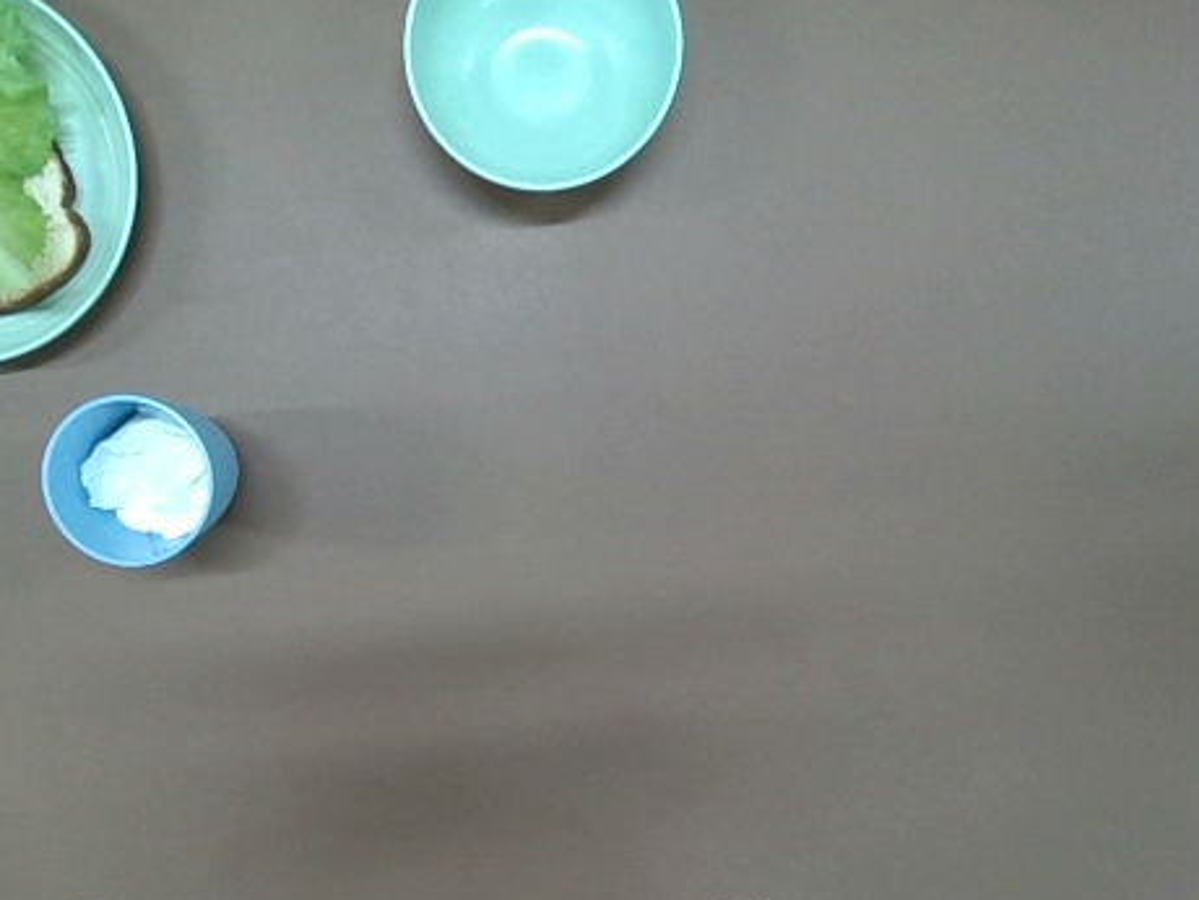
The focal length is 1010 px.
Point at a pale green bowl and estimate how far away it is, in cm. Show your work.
Position in the image: (544, 16)
Edge pixels: (404, 53), (682, 53)
Apparent size = 682 - 404 = 278 px
Real size ≈ 13.5 cm
Distance from the camera = focal length * real size / apparent size = 1010 * 13.5 / 278 = 49.0 cm
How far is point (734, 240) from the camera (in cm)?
54.5
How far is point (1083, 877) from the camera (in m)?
0.602
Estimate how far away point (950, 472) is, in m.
0.565
